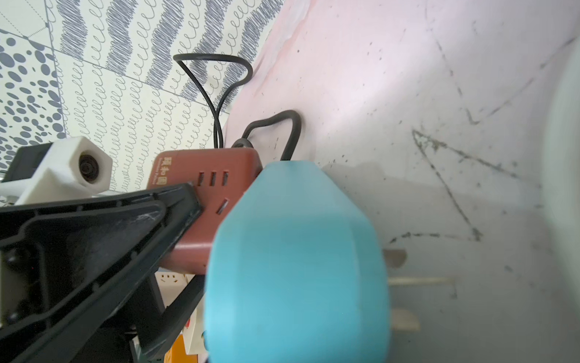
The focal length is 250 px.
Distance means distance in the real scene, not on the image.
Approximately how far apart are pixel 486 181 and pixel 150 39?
1.475 ft

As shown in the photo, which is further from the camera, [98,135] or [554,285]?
[98,135]

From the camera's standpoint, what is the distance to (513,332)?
0.242 feet

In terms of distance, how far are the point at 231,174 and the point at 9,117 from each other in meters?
0.61

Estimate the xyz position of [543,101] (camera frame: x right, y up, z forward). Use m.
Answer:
(0.078, 0.023, 0.076)

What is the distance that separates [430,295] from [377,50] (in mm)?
121

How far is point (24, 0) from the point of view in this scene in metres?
0.32

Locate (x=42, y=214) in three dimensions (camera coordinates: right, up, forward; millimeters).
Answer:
(-123, -15, 121)

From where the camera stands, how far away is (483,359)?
0.258 feet

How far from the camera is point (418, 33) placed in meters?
0.12

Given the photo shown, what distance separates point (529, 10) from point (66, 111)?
0.63m

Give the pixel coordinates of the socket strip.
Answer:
(193,326)

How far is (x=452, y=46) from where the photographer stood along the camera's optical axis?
10.4 cm

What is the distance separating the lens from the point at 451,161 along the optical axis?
0.317 feet

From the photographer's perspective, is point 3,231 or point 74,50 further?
point 74,50

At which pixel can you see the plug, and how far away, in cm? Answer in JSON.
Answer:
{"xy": [206, 188], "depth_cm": 12.4}

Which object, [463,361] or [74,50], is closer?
[463,361]

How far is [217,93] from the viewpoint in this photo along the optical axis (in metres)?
0.46

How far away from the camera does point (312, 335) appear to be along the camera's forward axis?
0.163 feet
